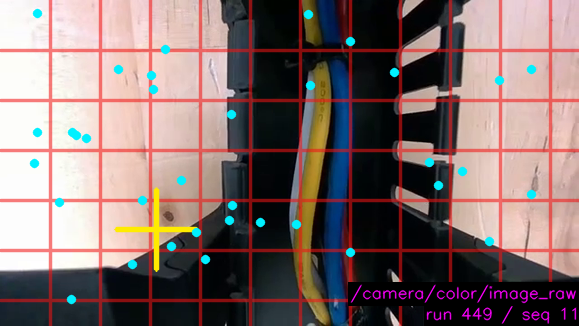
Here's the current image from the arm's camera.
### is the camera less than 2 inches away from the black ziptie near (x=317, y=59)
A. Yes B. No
B

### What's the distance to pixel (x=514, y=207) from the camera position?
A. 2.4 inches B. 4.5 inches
B

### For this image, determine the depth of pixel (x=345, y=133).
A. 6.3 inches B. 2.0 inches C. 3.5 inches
C

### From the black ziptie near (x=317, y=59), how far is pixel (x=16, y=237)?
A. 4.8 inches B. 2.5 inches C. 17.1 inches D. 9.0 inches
A

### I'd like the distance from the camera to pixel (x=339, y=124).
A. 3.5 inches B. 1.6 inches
A

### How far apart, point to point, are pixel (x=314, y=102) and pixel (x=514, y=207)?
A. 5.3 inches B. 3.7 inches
B

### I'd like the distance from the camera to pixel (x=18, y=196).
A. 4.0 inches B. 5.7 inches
A

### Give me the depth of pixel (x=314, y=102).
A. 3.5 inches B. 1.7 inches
A

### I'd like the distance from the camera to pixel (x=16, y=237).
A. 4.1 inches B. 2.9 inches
A

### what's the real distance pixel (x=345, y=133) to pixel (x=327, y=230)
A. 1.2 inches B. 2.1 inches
A

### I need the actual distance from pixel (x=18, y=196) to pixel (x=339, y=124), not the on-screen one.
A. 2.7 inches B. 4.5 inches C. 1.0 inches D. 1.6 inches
B

